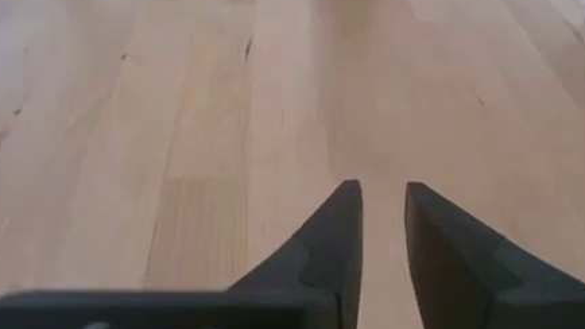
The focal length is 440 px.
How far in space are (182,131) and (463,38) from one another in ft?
0.78

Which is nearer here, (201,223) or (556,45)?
(201,223)

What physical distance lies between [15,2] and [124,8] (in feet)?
0.29

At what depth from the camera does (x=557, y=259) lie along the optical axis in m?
0.22

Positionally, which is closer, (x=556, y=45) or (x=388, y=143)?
(x=388, y=143)

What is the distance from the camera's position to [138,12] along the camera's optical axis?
37.2 centimetres

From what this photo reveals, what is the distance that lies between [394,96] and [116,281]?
0.20 metres

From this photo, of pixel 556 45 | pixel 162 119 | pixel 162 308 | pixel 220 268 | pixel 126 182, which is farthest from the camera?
pixel 556 45

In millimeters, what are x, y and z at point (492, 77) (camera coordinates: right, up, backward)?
(153, 66, -317)

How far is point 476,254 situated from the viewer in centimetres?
6.7

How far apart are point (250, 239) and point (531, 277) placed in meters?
0.18

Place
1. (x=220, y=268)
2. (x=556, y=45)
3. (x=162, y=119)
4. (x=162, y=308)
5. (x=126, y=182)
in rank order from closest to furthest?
1. (x=162, y=308)
2. (x=220, y=268)
3. (x=126, y=182)
4. (x=162, y=119)
5. (x=556, y=45)

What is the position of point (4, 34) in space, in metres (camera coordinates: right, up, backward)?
(-0.214, 0.098, -0.350)

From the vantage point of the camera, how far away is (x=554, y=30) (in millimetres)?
363

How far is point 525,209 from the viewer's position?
240mm

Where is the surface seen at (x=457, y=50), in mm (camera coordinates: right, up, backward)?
(134, 93, -339)

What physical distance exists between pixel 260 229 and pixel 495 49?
24.8 centimetres

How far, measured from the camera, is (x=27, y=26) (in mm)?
358

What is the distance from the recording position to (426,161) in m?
0.26

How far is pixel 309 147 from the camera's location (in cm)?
27.3

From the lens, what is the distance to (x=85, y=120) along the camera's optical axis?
28.9 centimetres

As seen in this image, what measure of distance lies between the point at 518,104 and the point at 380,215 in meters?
0.15

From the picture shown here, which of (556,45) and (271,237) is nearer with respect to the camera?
(271,237)
